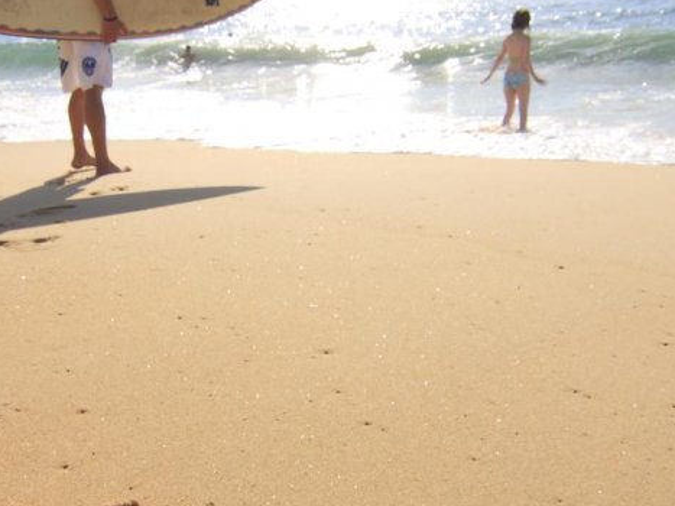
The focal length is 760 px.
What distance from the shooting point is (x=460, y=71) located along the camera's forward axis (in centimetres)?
1596

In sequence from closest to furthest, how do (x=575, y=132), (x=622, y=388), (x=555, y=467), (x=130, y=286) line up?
(x=555, y=467), (x=622, y=388), (x=130, y=286), (x=575, y=132)

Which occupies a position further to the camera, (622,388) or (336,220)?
(336,220)

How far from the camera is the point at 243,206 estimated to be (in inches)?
164

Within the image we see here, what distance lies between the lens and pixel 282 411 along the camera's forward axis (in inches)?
86.6

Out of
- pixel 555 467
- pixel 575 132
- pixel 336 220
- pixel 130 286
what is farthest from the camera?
pixel 575 132

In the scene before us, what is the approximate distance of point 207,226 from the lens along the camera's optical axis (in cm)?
376

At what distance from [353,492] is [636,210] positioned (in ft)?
10.0

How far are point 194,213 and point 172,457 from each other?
217 centimetres

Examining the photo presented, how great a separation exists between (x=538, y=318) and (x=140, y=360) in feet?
4.65

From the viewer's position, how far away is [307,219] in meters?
3.92

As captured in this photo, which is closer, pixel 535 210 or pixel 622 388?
pixel 622 388

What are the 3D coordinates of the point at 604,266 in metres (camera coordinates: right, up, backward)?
(1.14, -0.06, -3.35)

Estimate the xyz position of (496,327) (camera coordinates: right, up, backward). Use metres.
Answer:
(0.56, -0.27, -2.73)

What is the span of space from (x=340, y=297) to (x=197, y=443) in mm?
1028

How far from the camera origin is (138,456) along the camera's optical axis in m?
1.99

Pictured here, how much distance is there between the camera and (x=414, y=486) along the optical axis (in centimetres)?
190

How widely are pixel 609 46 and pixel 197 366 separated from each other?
52.0ft

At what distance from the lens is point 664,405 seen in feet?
7.46

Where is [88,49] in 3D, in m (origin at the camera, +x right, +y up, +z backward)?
(-1.71, 1.39, -5.18)

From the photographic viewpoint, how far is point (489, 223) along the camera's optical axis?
3.90 m

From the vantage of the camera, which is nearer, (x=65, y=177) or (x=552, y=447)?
(x=552, y=447)

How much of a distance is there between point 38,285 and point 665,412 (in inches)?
90.1
